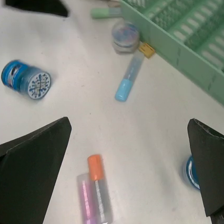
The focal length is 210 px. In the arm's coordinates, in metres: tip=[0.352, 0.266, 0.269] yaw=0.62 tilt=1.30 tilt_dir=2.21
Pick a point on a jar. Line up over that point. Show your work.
Jar: at (191, 171)
Where the gripper would land: (142, 164)
Offset right in the picture ~ 0.079 m
Offset up in the picture ~ -0.015 m
Picture right, in the arm's axes = (cos(yaw), sin(yaw)) = (cos(0.62), sin(0.62)) = (0.814, 0.581)
Picture up, in the arm's axes = (-sin(yaw), cos(yaw)) = (-0.581, 0.814)
Move = offset right * picture right + offset up * picture up = 0.079 * (0.814, 0.581) + (-0.015) * (-0.581, 0.814) = (0.073, 0.034) m
Target = tip + move = (0.352, 0.266) + (0.073, 0.034) = (0.425, 0.300) m
Length of the move = sqrt(0.073**2 + 0.034**2) = 0.081 m
Lined up before the move (within 0.02 m)? 0.081 >= 0.02, so no
